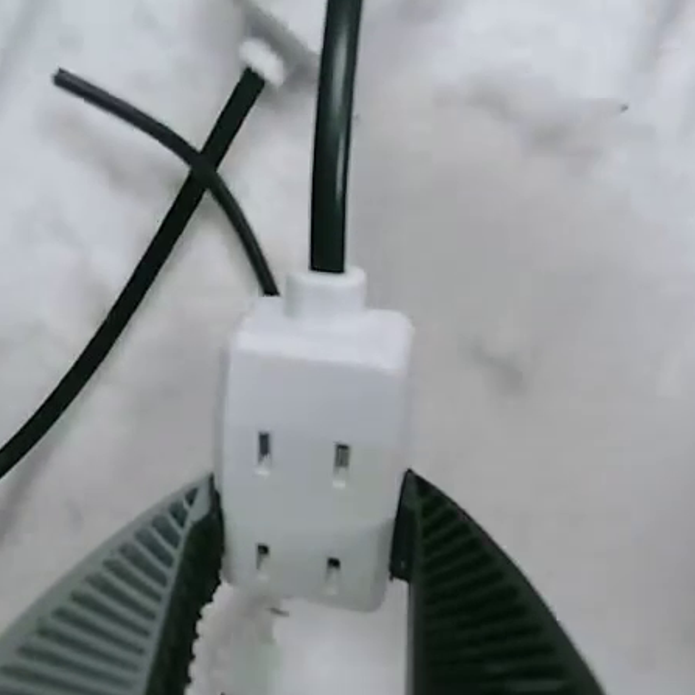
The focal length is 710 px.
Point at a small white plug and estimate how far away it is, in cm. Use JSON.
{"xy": [311, 437], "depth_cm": 10.8}
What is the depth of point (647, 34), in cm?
13.0
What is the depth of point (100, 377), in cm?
16.1
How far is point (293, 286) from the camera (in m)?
0.11
